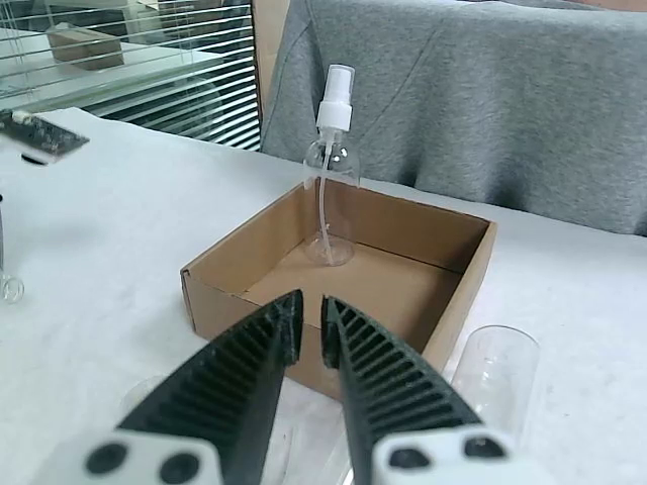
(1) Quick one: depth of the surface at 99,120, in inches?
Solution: approximately 25 inches
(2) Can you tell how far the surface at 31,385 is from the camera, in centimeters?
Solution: approximately 26 centimeters
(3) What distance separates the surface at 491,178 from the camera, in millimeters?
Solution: approximately 459 millimeters
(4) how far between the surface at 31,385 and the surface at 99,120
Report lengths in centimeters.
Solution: approximately 48 centimeters
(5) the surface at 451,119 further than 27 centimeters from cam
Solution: yes
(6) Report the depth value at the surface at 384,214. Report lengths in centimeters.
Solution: approximately 37 centimeters
